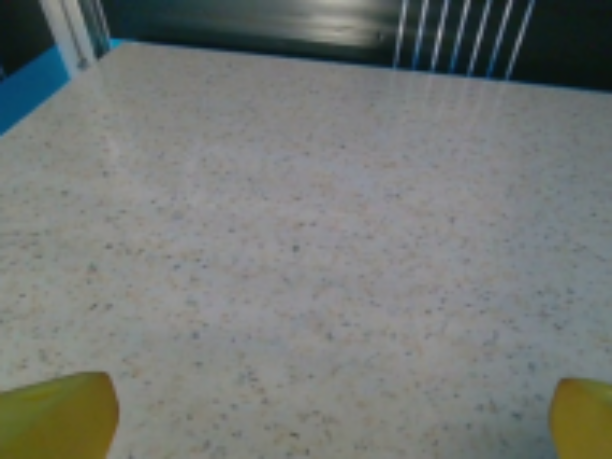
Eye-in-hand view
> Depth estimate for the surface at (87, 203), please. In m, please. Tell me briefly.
Roughly 0.260 m from the viewpoint.
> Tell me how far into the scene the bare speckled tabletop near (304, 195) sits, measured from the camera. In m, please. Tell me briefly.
Estimated at 0.268 m.
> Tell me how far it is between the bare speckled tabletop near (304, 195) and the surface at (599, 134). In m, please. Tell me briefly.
About 0.244 m.
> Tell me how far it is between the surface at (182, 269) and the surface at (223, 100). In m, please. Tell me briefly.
Somewhere around 0.180 m.
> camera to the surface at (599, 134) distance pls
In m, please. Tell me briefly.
The surface at (599, 134) sits about 0.330 m away.
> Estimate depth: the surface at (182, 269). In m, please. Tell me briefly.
Estimated at 0.224 m.
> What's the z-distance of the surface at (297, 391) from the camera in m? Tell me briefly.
Around 0.176 m.
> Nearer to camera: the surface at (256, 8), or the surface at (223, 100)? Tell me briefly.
The surface at (223, 100).
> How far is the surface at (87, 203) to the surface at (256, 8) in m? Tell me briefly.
It comes to 0.269 m.
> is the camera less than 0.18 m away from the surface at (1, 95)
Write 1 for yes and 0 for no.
0
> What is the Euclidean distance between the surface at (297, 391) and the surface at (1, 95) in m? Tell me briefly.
Estimated: 0.359 m.
